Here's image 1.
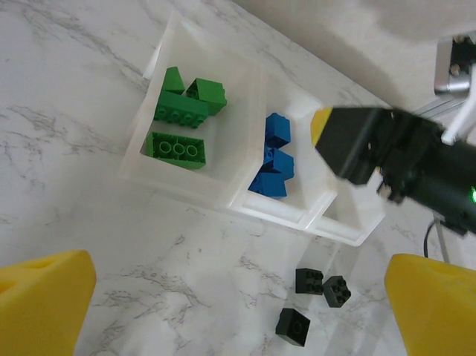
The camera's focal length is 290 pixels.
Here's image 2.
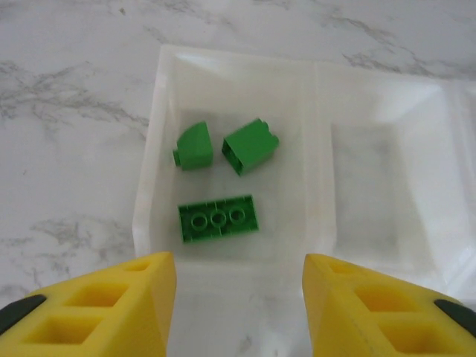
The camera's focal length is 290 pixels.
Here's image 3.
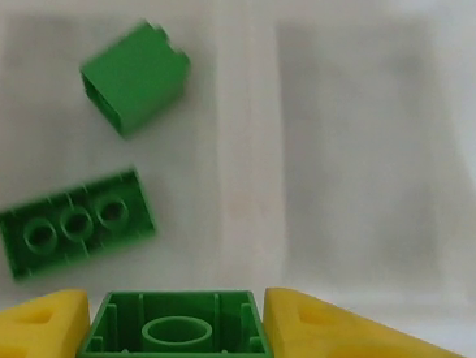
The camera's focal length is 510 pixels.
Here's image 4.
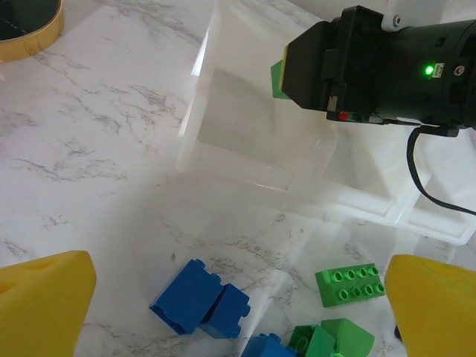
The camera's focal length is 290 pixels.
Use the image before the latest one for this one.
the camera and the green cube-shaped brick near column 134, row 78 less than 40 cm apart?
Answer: yes
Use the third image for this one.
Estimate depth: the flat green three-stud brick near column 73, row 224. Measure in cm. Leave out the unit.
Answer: 21.3
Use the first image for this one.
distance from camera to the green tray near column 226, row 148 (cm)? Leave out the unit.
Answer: 34.7
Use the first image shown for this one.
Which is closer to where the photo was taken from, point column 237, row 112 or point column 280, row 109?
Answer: point column 237, row 112
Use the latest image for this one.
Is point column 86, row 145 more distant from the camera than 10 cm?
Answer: yes
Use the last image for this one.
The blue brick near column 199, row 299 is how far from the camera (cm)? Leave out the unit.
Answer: 19.9
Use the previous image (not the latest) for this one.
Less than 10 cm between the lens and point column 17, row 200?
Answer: no
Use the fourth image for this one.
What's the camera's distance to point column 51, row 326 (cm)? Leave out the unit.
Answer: 7.6
